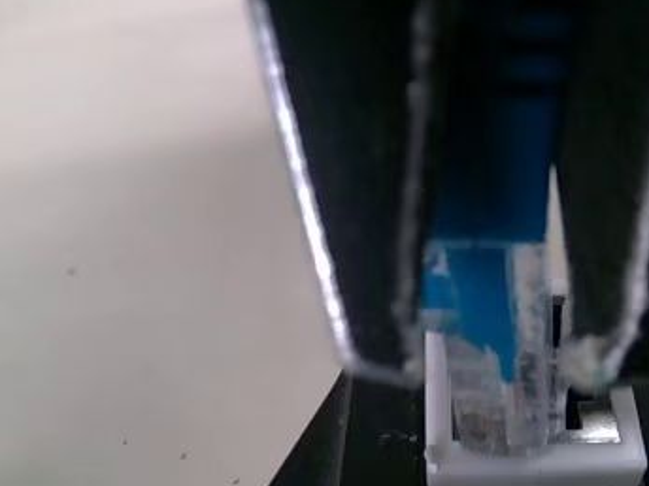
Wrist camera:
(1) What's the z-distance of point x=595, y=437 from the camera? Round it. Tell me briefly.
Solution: Close to 6 centimeters.
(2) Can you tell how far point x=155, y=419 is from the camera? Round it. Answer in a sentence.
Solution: Its depth is about 11 centimeters.
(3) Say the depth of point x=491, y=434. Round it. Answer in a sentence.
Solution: That's 6 centimeters.
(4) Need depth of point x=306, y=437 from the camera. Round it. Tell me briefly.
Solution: Maybe 7 centimeters.
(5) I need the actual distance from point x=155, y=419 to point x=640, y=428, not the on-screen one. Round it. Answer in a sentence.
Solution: I'd say 7 centimeters.
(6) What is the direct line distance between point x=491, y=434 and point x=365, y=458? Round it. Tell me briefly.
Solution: Estimated: 1 centimeter.
